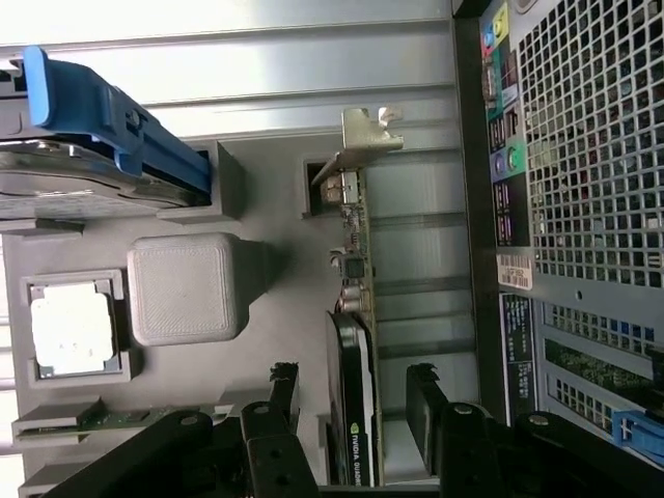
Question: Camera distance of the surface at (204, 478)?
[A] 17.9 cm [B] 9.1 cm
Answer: [B] 9.1 cm

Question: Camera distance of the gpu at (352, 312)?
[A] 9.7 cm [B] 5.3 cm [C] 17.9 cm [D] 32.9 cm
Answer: [C] 17.9 cm

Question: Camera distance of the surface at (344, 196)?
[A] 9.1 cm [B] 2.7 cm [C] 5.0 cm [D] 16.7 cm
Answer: [D] 16.7 cm

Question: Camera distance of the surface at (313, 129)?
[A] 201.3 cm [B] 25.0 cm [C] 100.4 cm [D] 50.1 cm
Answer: [B] 25.0 cm

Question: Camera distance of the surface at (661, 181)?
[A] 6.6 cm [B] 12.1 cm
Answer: [B] 12.1 cm

